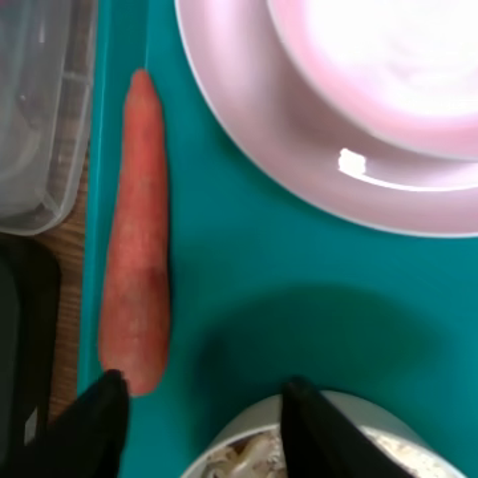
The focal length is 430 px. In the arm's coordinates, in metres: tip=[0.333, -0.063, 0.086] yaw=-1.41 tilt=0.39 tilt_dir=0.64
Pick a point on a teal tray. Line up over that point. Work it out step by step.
Teal tray: pixel (460, 329)
Going straight down, the gripper lands at: (243, 298)
Offset right in the image ≈ 0.086 m
Offset up in the image ≈ -0.009 m
Image right, in the arm's axes = (cos(yaw), sin(yaw)) = (cos(-1.41), sin(-1.41)) = (0.160, -0.987)
Image up, in the arm's axes = (-sin(yaw), cos(yaw)) = (0.987, 0.160)
Move = offset right · image right + offset up · image up = 0.086 · (0.160, -0.987) + (-0.009) · (0.987, 0.160) = (0.005, -0.086) m
Target = tip + move = (0.333, -0.063) + (0.005, -0.086) = (0.338, -0.149) m
Length of the move = √(0.005² + (-0.086)²) = 0.086 m
Lined up before moving (within 0.02 m)? 0.086 ≥ 0.02, so no
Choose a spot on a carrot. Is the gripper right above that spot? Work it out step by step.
Carrot: pixel (134, 303)
Going straight down, the gripper lands at: (243, 298)
Offset right in the image ≈ -0.038 m
Offset up in the image ≈ 0.001 m
Image right, in the arm's axes = (cos(yaw), sin(yaw)) = (cos(-1.41), sin(-1.41)) = (0.160, -0.987)
Image up, in the arm's axes = (-sin(yaw), cos(yaw)) = (0.987, 0.160)
Move = offset right · image right + offset up · image up = -0.038 · (0.160, -0.987) + 0.001 · (0.987, 0.160) = (-0.005, 0.038) m
Target = tip + move = (0.333, -0.063) + (-0.005, 0.038) = (0.328, -0.025) m
Length of the move = √((-0.005)² + 0.038²) = 0.038 m
Lined up (within 0.02 m)? 0.038 ≥ 0.02, so no
